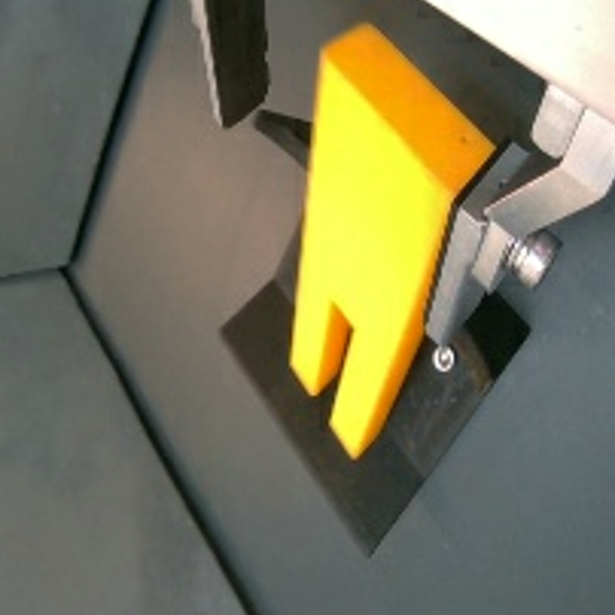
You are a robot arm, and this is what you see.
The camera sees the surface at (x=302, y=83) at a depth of 26.5 cm.
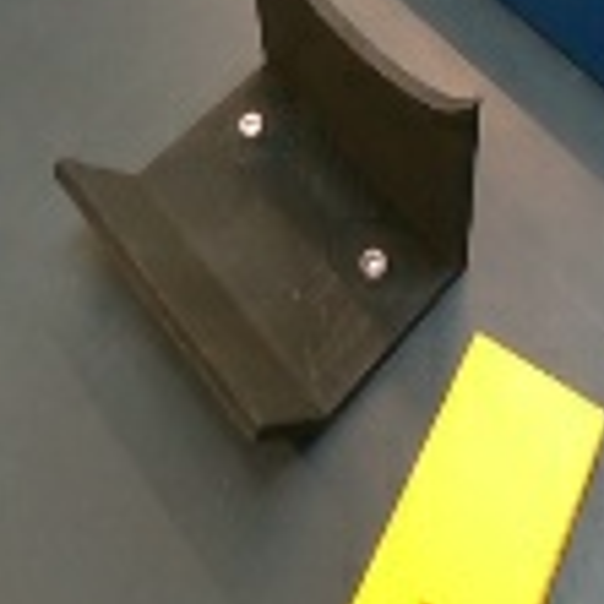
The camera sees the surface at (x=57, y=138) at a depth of 38.6 cm.
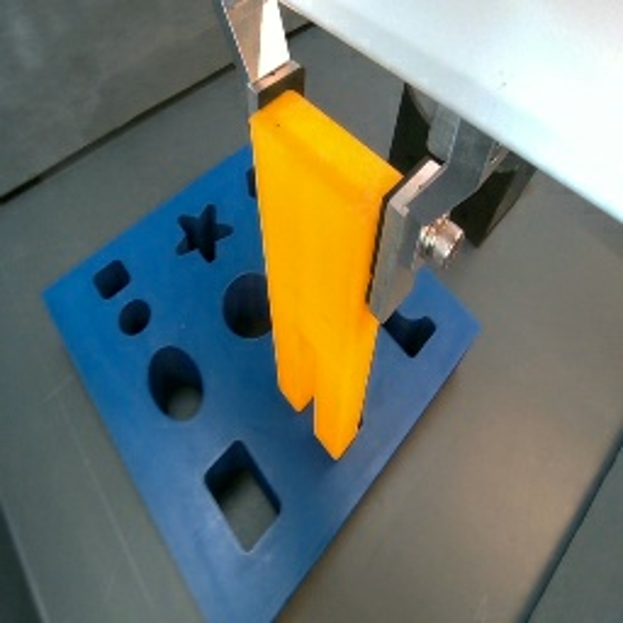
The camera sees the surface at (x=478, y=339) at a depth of 33.2 cm.
